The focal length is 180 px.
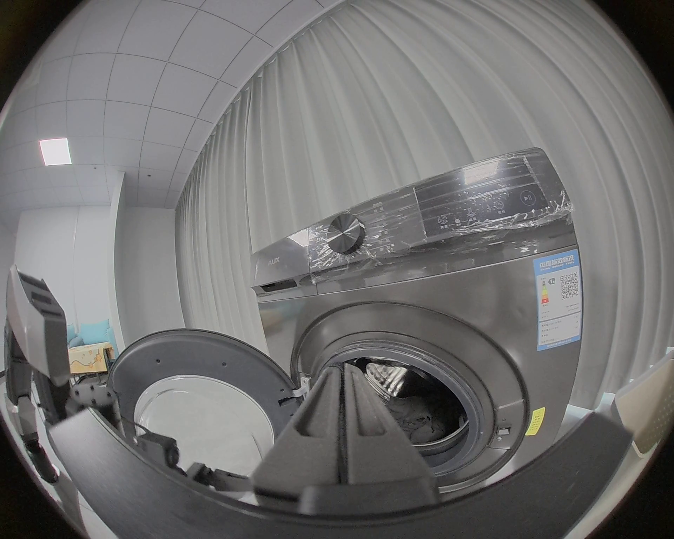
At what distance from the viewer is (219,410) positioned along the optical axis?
236 millimetres

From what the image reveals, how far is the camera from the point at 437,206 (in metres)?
0.20

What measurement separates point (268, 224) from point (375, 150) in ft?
2.32

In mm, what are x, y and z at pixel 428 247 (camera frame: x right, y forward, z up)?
(108, 205, 27)

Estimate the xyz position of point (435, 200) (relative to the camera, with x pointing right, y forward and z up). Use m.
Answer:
(0.120, 0.200, 0.085)

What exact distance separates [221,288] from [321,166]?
1.36 m

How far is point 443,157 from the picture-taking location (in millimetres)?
576

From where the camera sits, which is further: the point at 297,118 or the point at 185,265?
the point at 185,265

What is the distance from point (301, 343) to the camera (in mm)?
360

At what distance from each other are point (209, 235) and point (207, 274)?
0.41 m

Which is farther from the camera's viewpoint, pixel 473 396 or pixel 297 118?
pixel 297 118

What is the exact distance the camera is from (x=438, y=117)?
1.722ft

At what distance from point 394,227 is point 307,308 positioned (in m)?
0.21

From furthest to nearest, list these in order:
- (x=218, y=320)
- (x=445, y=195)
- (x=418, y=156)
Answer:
(x=218, y=320) > (x=418, y=156) > (x=445, y=195)

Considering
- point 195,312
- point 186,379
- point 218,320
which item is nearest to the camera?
point 186,379

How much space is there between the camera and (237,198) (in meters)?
1.22

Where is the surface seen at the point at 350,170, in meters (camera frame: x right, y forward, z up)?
(0.058, 0.800, 0.472)

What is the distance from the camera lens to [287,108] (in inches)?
36.10

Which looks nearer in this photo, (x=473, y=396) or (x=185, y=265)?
(x=473, y=396)

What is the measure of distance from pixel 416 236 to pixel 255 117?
5.465ft

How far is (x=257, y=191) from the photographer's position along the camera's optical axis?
106.9 centimetres

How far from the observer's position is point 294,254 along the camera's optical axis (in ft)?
1.11

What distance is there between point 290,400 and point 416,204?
437 millimetres
